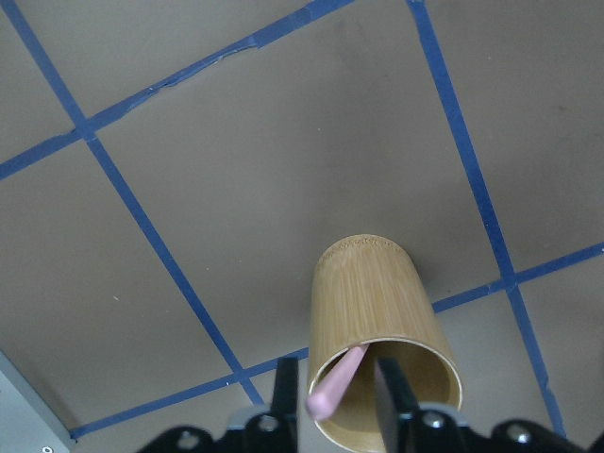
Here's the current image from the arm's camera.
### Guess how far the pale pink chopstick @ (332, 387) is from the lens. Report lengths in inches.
Approx. 7.0 inches.

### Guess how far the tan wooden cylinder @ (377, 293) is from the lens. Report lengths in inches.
Approx. 9.8 inches.

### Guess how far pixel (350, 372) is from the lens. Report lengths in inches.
Approx. 8.0 inches.

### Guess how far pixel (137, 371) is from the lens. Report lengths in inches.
Approx. 15.2 inches.

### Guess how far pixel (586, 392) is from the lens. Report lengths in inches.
Approx. 14.7 inches.

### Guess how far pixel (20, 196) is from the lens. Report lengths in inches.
Approx. 13.0 inches.

